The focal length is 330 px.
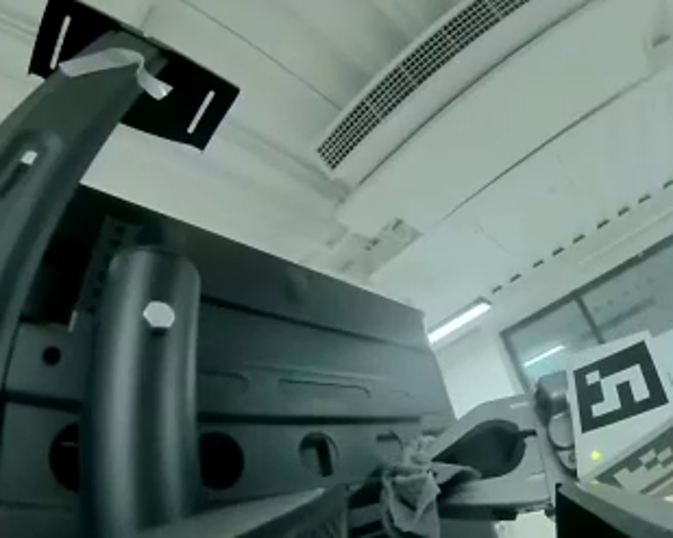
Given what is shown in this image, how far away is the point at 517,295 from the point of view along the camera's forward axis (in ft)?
10.144

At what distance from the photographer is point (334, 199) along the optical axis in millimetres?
1969

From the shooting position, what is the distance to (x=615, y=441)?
10.5 cm

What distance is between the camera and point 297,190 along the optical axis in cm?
189.3

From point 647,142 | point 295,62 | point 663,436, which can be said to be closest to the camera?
point 663,436

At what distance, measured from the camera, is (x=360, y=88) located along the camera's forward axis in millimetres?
1470

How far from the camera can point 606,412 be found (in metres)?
0.121

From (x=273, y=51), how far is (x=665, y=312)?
12.128 ft

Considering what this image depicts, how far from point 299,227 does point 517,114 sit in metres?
1.361

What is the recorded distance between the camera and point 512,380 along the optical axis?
2970mm

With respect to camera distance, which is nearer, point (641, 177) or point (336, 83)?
point (336, 83)

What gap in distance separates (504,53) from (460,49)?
192mm

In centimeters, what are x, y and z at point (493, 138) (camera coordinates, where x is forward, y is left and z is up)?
(136.1, -66.6, 62.4)

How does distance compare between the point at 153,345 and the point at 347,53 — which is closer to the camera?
the point at 153,345

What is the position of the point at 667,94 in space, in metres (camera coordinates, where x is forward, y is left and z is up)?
(1.350, -1.970, 1.294)

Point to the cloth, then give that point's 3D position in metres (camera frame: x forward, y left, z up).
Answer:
[410,497], at (0.161, -0.035, -0.133)

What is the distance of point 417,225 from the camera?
1.794 m

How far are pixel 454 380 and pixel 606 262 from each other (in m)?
2.167
